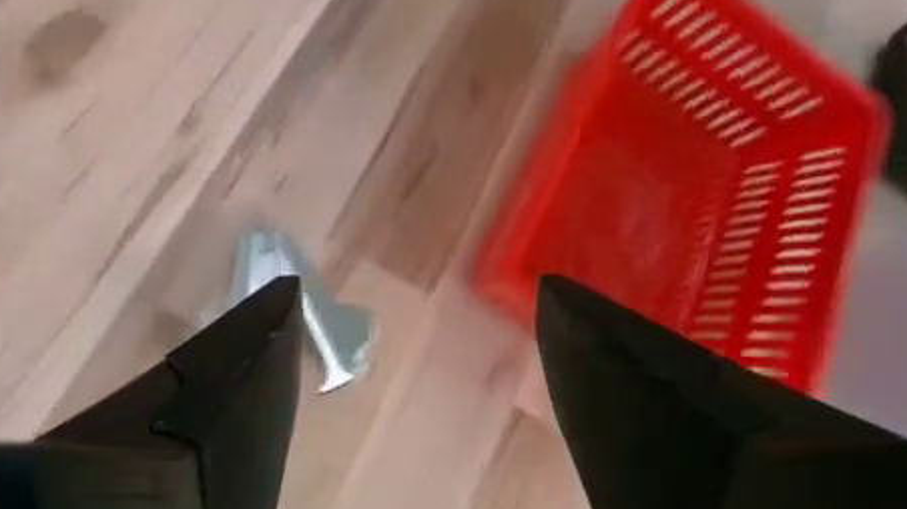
Input: Along the direction of approach, how far does the red basket @ [687, 197] lie ahead of the tips?
1. 30 cm
2. 101 cm
3. 55 cm
4. 17 cm
Output: 4.
Input: By how much, and which way, is the red basket @ [687, 197] off to the side of the gripper?
1. 13 cm left
2. 13 cm right
Output: 2.
